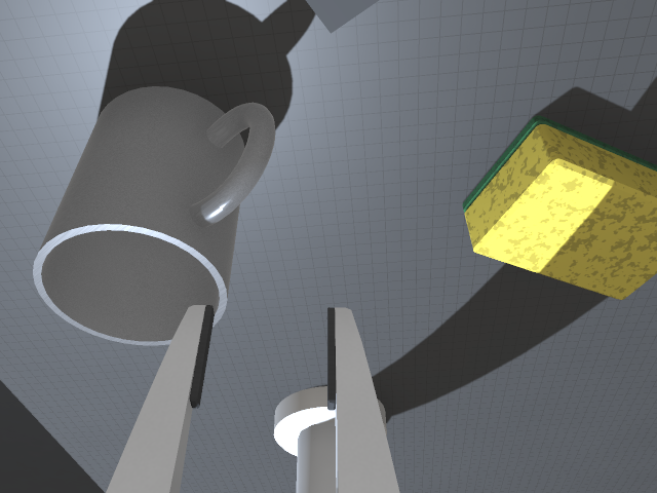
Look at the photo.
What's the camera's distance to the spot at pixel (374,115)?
28.1 centimetres
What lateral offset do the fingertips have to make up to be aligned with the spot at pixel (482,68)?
Right 8.4 centimetres
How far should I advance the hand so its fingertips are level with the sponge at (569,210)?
11.0 centimetres
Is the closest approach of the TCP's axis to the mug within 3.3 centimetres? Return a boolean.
False
